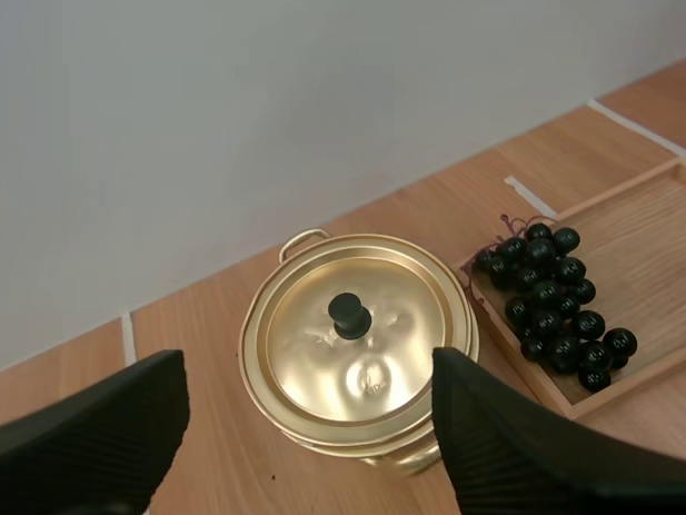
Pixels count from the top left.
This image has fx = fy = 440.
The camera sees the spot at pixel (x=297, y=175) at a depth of 444 millimeters.
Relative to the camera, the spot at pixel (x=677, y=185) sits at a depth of 410 millimeters.
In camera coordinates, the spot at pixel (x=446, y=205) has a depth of 476 millimeters.
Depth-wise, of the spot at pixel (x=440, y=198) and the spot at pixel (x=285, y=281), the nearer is the spot at pixel (x=285, y=281).
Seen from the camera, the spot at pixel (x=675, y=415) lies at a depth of 294 millimeters.
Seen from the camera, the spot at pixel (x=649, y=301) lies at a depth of 344 millimeters.
